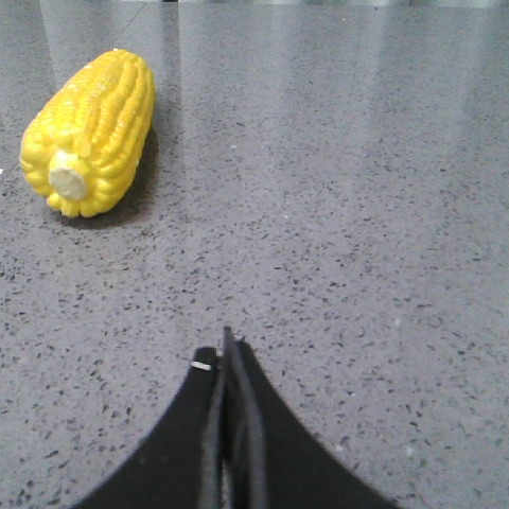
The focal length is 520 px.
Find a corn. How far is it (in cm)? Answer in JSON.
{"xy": [93, 132], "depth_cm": 22.6}
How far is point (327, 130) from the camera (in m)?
0.334
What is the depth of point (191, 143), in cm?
31.9
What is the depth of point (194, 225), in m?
0.247
